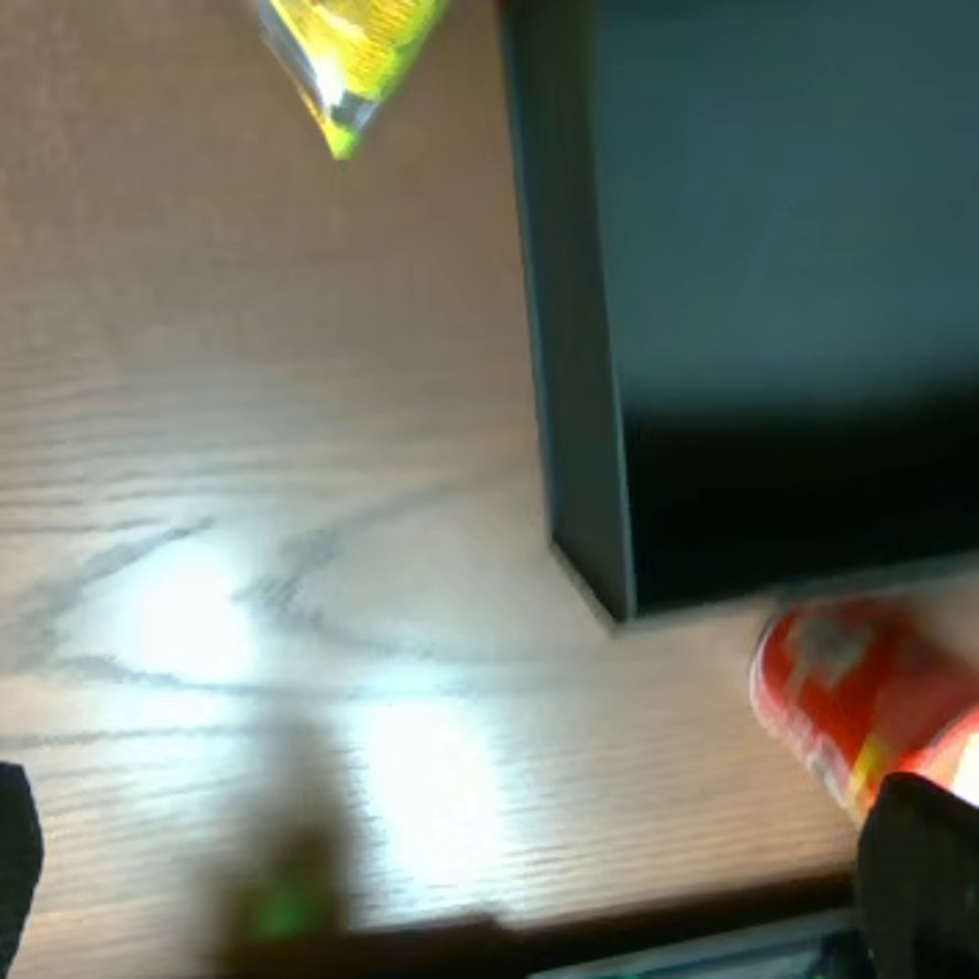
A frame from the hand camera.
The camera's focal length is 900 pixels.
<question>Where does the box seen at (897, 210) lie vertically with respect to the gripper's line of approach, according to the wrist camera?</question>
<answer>2.5 centimetres up</answer>
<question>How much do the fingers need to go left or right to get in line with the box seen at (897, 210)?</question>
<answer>16.0 centimetres right</answer>
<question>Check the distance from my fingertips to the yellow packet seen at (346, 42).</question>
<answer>22.3 centimetres</answer>
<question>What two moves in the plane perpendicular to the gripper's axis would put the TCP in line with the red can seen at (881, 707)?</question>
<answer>13.9 centimetres right, 11.1 centimetres down</answer>
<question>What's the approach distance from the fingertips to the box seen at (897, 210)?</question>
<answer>25.4 centimetres</answer>
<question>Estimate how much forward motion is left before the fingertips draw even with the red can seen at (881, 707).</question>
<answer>15.3 centimetres</answer>
